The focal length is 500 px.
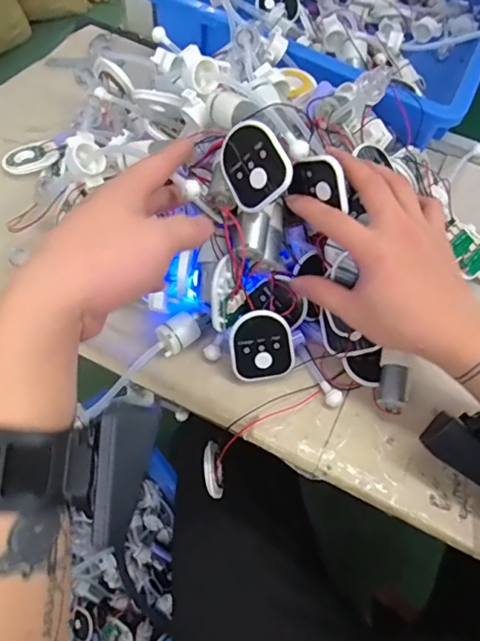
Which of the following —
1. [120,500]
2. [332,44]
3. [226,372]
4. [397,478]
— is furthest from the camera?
[332,44]

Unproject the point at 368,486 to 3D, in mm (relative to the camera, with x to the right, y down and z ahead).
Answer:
(95, 123, 368)

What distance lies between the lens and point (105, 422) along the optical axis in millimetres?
243

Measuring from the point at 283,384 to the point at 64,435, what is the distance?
207mm

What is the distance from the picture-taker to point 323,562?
1.659ft

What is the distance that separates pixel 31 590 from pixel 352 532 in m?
0.42

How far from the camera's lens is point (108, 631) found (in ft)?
2.94

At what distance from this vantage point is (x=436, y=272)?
1.094ft

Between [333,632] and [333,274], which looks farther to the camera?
[333,632]

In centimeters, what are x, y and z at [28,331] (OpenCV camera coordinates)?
(-9.3, 0.5, 21.9)

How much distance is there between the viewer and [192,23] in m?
0.55

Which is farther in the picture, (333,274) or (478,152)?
(478,152)

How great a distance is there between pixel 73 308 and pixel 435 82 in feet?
2.24

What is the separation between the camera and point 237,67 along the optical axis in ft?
1.41

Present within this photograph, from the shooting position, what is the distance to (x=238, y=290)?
384mm

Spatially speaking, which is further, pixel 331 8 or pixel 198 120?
pixel 331 8

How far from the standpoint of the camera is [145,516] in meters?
1.01

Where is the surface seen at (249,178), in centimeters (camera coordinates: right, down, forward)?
(0.7, -10.0, 34.8)

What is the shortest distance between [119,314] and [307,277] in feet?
0.54

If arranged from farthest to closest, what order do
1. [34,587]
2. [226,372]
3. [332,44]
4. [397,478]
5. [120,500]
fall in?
1. [332,44]
2. [226,372]
3. [397,478]
4. [120,500]
5. [34,587]

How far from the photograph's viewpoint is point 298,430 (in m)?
0.39

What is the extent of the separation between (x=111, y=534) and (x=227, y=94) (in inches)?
12.28

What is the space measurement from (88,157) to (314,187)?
0.612ft
